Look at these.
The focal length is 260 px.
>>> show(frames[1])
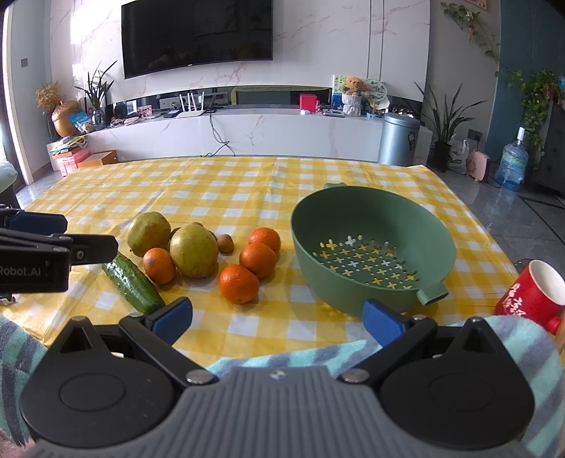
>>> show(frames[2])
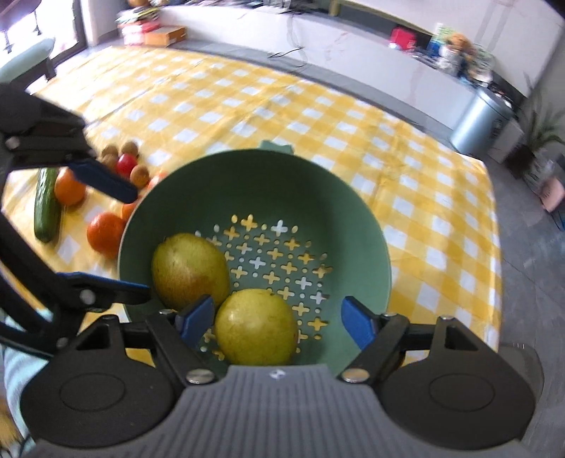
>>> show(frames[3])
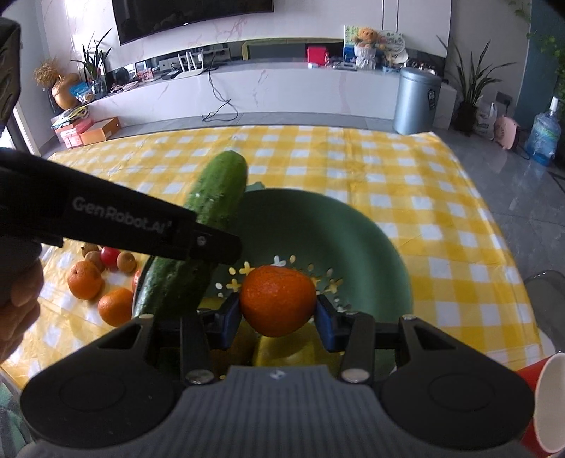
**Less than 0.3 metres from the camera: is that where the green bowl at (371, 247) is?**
Yes

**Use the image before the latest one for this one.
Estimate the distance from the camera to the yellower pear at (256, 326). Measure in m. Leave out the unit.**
0.17

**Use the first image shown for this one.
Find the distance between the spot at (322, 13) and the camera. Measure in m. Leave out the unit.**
1.36

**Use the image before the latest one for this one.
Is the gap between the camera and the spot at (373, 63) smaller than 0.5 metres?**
No

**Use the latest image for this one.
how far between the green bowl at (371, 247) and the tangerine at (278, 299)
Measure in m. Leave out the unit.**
0.12

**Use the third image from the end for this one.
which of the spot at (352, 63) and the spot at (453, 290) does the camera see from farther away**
spot at (352, 63)

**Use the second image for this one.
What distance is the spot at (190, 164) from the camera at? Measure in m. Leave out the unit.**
0.21

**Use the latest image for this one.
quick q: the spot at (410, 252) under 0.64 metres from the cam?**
Yes

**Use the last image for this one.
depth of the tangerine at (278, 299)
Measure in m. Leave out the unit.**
0.12

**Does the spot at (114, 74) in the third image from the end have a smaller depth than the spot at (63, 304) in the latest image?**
No

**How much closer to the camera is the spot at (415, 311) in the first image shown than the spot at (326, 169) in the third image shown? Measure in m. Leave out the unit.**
0.12

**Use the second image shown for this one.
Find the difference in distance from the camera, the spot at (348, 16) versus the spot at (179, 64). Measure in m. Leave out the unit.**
0.78

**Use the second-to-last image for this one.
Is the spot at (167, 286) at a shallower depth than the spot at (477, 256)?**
Yes

